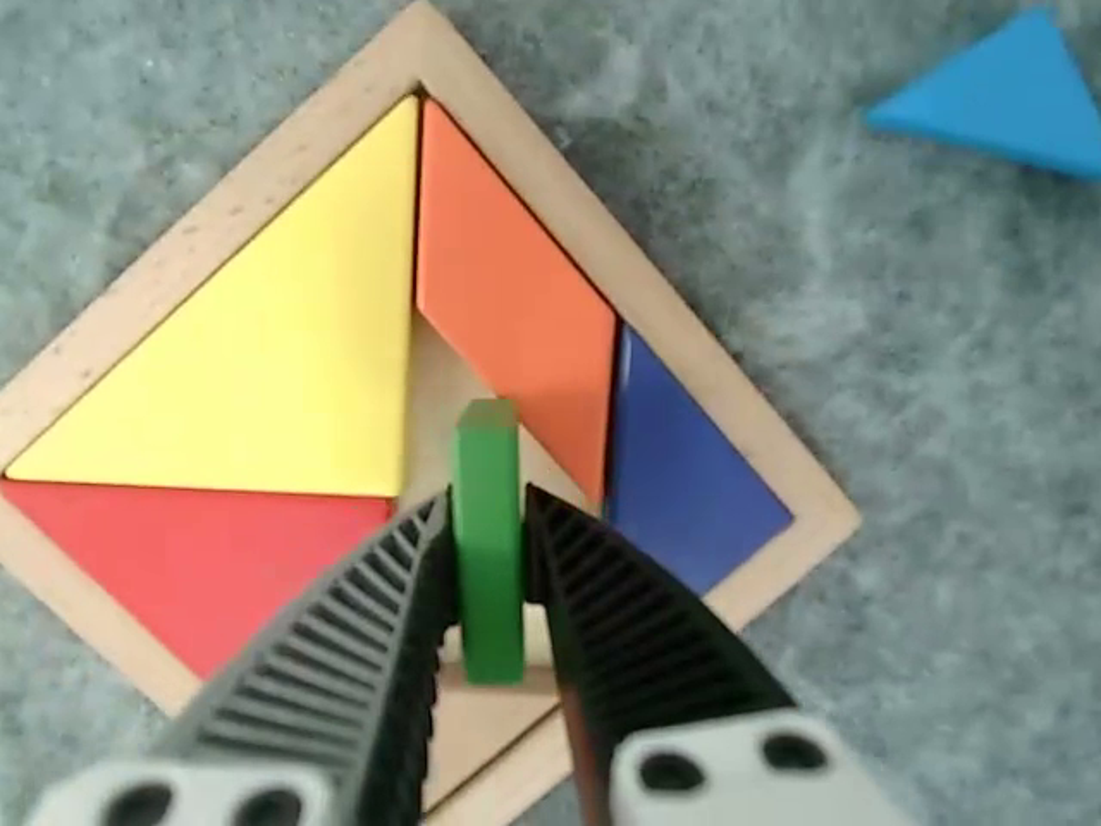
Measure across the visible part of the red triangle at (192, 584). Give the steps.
Real size ≈ 3.3 cm
Endpoints: (189, 666), (197, 490)
Apparent size = √((197 - 189)² + (666 - 490)²) = 176 px
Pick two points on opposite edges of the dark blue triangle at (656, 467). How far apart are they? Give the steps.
Real size ≈ 2.5 cm
Endpoints: (606, 510), (711, 420)
Apparent size = √((711 - 606)² + (510 - 420)²) = 138 px
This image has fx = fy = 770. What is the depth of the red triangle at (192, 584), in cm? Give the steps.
Distance from the camera = focal length · real size / apparent size = 770 · 3.3 / 176 = 14.4 cm
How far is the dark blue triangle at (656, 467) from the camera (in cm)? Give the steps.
Distance from the camera = focal length · real size / apparent size = 770 · 2.5 / 138 = 13.9 cm
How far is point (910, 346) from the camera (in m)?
0.15
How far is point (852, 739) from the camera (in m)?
0.16
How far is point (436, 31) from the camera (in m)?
0.13
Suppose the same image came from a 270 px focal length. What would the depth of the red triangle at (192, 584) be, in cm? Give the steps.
Distance from the camera = focal length · real size / apparent size = 270 · 3.3 / 176 = 5.1 cm
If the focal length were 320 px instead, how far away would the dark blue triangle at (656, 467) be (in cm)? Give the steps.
Distance from the camera = focal length · real size / apparent size = 320 · 2.5 / 138 = 5.8 cm
